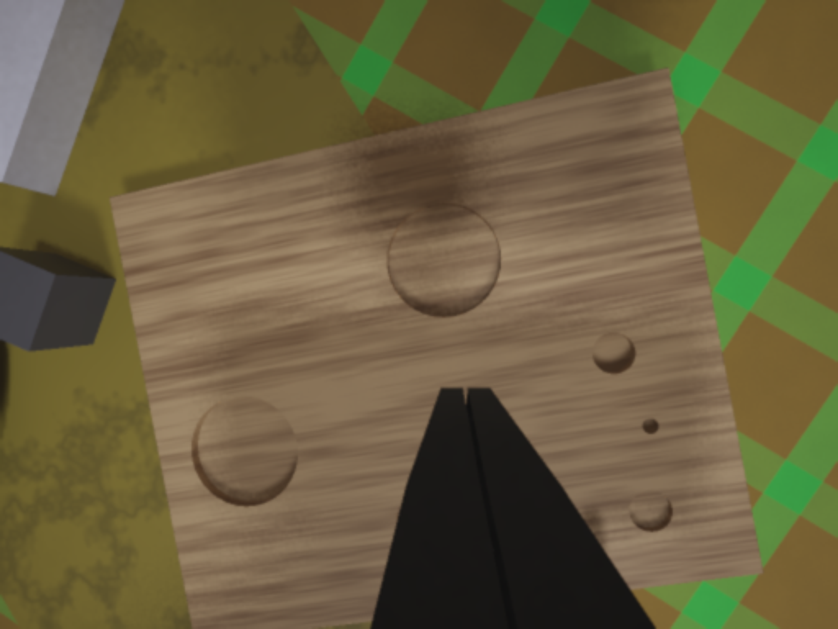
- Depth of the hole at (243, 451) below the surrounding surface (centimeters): 0.4
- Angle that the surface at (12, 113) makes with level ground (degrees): 0
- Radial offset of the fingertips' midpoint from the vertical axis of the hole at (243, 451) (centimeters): 8.7
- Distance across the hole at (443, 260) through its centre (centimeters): 4.0
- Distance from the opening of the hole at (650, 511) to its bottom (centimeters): 0.3
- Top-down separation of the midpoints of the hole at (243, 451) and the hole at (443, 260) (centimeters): 10.0
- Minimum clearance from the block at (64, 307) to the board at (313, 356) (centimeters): 1.1
